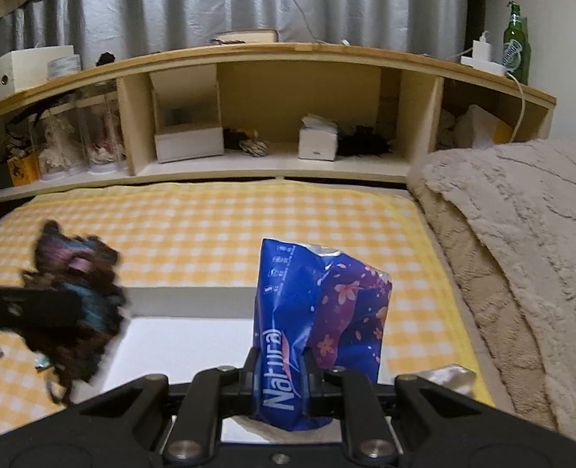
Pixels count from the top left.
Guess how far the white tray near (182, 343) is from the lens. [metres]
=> 0.375
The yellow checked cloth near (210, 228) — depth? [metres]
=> 0.581
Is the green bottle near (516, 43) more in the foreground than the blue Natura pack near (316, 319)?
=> no
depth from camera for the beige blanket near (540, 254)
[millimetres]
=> 317
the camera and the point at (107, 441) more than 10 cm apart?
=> no
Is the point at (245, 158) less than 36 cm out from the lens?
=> no
